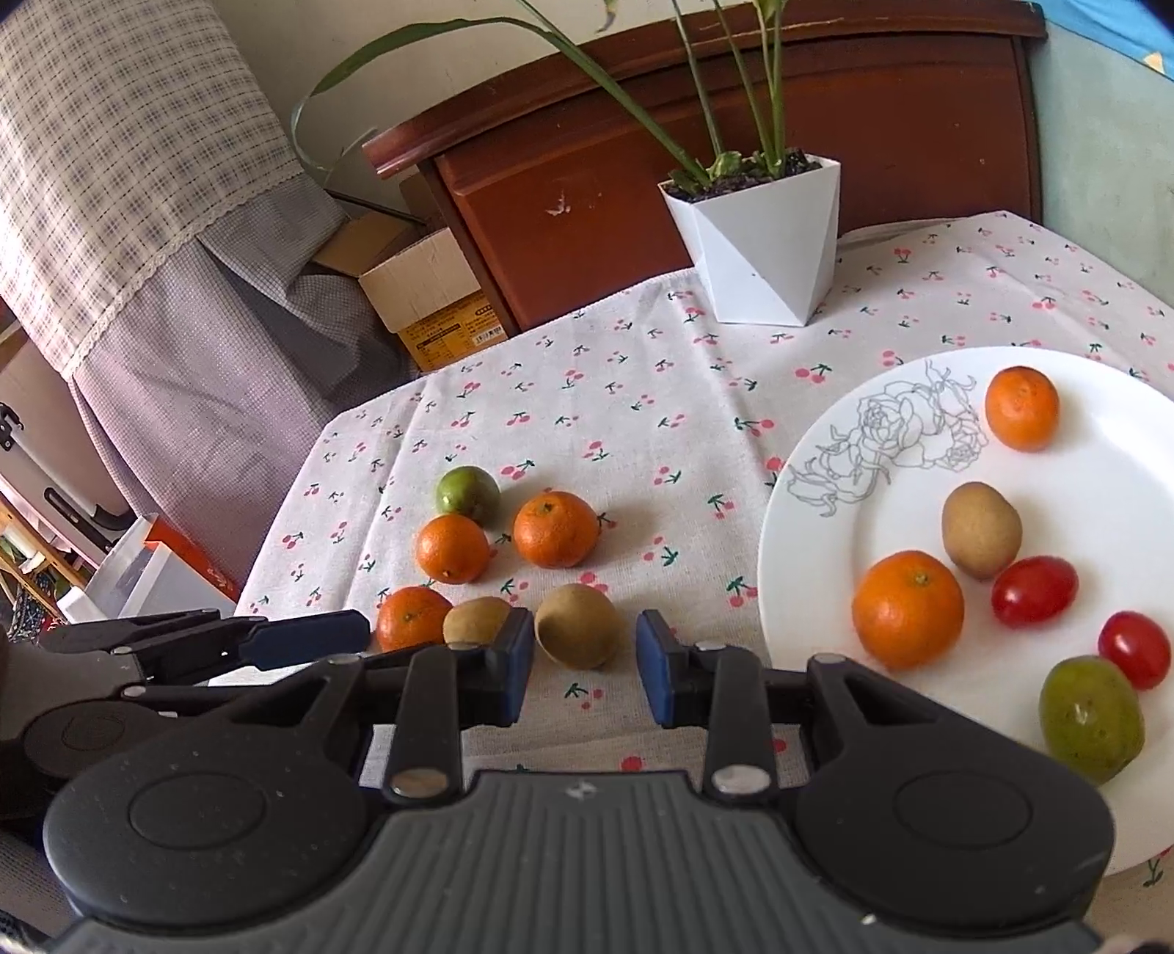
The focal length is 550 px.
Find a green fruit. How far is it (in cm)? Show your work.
Pixel: (467, 492)
Edge pixels: (438, 483), (499, 502)
Span in the image = √((499 − 438)² + (502 − 483)²) = 64 px
True span ≈ 2.9 cm
Distance = focal length × true span ÷ span in the image = 550 × 2.9 ÷ 64 = 24.9 cm
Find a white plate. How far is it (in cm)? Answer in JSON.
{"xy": [866, 481], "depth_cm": 17.5}
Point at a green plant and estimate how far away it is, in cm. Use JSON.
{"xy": [695, 177], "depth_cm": 26.0}
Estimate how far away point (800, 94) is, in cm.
25.4
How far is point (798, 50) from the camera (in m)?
0.231
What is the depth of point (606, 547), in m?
0.214
